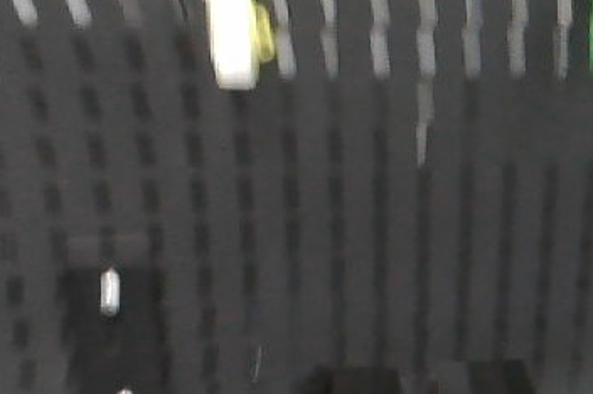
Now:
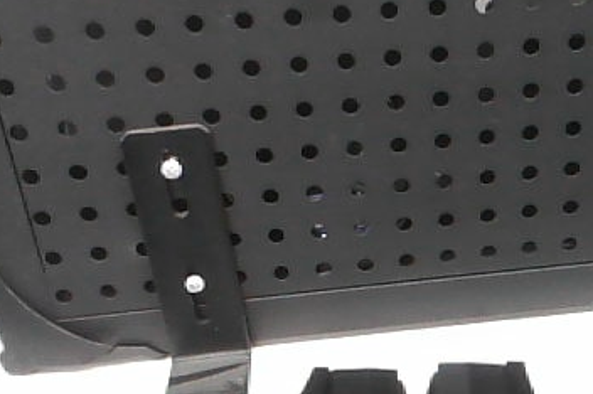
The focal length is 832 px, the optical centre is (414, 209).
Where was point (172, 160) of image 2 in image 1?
[113, 281]
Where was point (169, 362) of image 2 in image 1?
out of view
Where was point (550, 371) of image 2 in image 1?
out of view
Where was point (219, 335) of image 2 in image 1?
out of view
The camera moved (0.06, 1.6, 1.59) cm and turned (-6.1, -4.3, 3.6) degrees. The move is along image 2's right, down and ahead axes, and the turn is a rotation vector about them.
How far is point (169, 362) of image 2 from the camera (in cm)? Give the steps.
Same point in image 1: out of view, so can't triangulate
Depth by eye ≈ 32.4 cm
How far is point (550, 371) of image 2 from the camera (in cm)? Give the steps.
Same point in image 1: out of view, so can't triangulate
Depth by eye ≈ 32.7 cm
